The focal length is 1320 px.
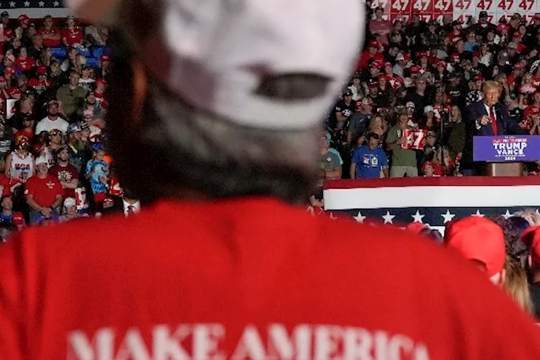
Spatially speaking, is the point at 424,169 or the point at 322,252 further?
the point at 424,169

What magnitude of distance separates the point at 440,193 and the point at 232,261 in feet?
36.3

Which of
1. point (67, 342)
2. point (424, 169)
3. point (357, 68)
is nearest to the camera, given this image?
point (67, 342)

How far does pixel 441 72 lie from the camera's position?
20.8 m

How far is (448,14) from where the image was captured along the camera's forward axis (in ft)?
77.5

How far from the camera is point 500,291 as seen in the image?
4.04 feet

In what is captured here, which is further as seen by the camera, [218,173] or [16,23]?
[16,23]

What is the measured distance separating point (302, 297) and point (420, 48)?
828 inches

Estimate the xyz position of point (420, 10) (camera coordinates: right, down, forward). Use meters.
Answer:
(2.71, -3.04, 23.70)

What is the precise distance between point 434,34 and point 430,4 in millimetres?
1638

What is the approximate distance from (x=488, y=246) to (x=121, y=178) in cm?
299

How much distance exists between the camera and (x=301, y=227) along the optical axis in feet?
3.98

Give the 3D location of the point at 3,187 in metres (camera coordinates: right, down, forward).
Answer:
(-3.19, 0.09, 15.78)

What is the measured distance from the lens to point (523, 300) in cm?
406

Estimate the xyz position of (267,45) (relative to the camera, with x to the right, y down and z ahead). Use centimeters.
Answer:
(0, -12, 116)

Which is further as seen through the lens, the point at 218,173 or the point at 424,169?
the point at 424,169

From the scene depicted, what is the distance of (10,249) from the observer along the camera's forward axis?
1.17 m

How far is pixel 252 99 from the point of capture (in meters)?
1.18

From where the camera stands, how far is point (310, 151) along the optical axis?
1.25m

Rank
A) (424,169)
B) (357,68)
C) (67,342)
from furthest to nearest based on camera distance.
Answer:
(357,68) > (424,169) > (67,342)

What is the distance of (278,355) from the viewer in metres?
1.14

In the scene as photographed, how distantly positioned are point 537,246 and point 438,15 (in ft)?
63.9

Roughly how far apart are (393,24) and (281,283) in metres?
21.8
